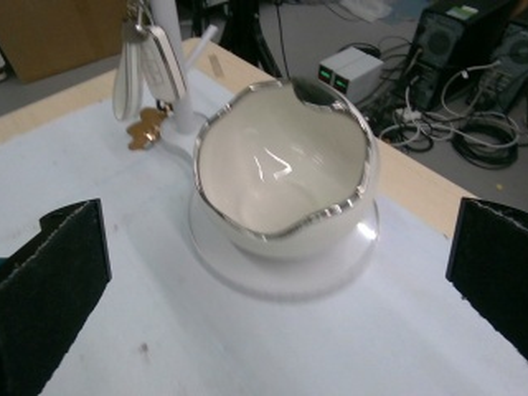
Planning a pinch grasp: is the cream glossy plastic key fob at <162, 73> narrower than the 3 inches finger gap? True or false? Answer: true
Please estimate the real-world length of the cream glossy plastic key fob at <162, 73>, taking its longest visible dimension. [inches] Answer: 2.8 inches, roughly.
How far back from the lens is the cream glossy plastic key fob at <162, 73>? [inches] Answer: I'd estimate 12.5 inches.
